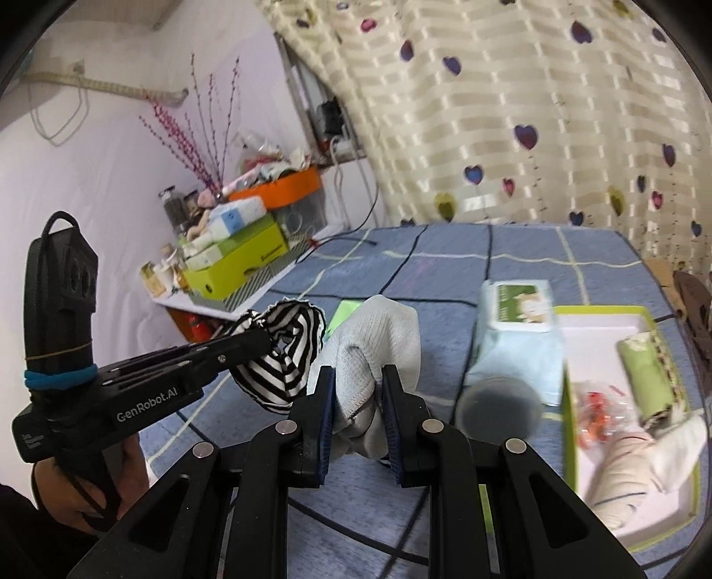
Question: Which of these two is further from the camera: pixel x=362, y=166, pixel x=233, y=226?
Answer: pixel x=362, y=166

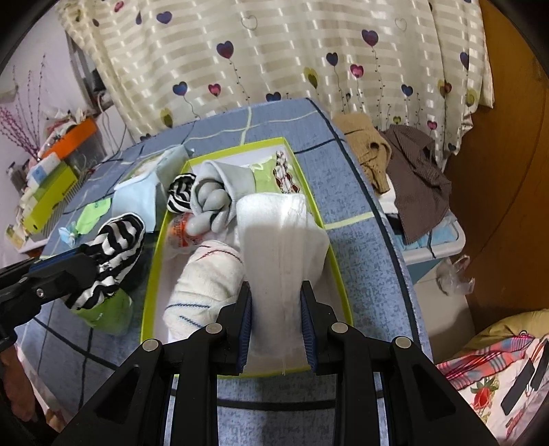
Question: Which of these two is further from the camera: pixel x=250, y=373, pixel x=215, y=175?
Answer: pixel x=215, y=175

